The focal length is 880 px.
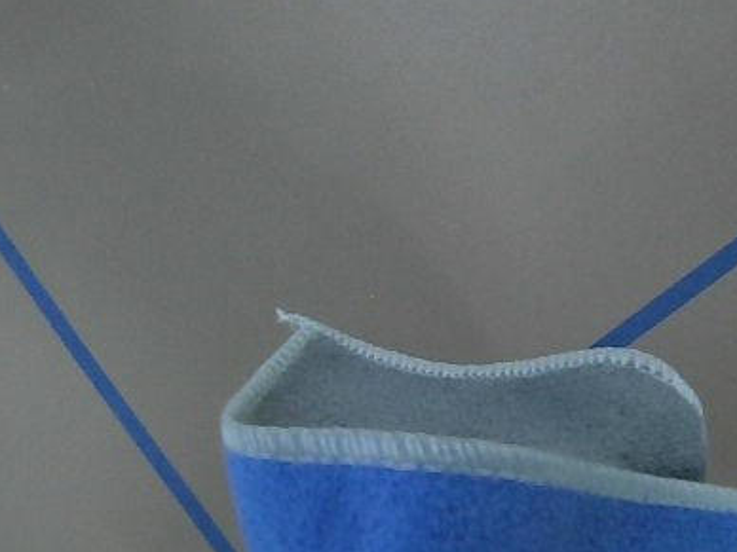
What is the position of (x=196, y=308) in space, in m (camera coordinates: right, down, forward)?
(-0.090, 0.017, 0.463)

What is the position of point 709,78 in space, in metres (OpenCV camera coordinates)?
(0.151, -0.087, 0.393)

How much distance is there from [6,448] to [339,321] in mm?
212

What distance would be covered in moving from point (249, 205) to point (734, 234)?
233 mm

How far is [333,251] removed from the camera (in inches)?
17.41

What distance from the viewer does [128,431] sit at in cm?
47.4

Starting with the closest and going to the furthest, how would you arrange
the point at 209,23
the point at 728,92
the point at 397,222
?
1. the point at 728,92
2. the point at 397,222
3. the point at 209,23

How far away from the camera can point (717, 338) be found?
1.279 feet

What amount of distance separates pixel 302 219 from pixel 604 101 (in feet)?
0.51

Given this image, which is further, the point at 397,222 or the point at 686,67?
the point at 397,222

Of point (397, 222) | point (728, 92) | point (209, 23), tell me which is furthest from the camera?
point (209, 23)

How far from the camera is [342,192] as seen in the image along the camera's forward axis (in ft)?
1.45

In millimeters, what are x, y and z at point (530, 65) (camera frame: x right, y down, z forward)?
(76, -98, 415)

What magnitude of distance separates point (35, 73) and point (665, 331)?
35.8 centimetres

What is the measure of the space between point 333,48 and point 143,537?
27.7 centimetres

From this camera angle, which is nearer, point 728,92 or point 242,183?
point 728,92

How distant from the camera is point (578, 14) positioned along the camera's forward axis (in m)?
0.41

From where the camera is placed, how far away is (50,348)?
0.49 metres

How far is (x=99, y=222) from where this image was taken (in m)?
0.48

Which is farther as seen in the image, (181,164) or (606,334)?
(181,164)

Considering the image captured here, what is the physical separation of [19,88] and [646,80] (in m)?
0.33

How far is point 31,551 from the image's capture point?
1.612ft

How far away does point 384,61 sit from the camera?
43.6 cm
